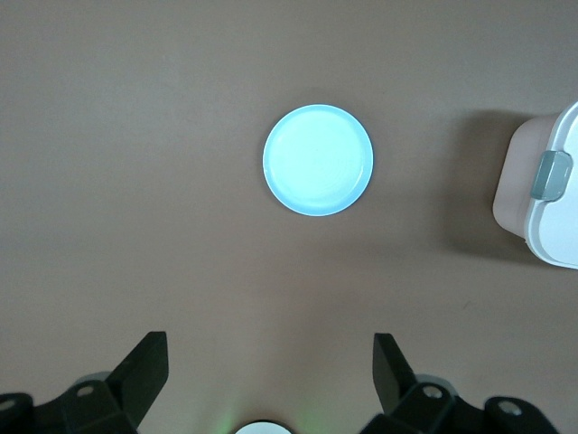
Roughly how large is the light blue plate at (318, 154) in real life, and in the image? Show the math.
Actual size ≈ 18.5 cm
Opposite edges: (317, 105), (317, 215)
Size in pixels = 215 - 105 = 110 px
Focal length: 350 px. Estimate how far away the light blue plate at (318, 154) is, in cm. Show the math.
Depth = focal length · actual size / size in pixels = 350 · 18.5 / 110 = 58.9 cm
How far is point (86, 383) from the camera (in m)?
0.11
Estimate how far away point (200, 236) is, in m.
0.64
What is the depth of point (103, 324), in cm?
67.4
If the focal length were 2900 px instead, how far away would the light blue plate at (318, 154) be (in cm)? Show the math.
Depth = focal length · actual size / size in pixels = 2900 · 18.5 / 110 = 487.7 cm
